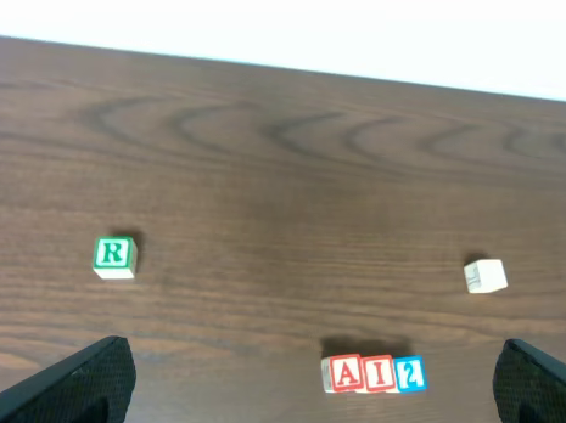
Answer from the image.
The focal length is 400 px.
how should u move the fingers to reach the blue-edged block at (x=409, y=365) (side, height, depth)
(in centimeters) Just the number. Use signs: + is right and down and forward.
[+9.2, +21.1, +19.9]
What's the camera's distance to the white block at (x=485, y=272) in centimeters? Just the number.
42.5
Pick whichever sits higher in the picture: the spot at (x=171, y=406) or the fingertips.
the fingertips
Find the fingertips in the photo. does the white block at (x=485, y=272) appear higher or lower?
higher
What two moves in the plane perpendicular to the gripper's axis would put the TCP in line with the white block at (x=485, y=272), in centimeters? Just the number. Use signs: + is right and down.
[+18.8, +16.7]
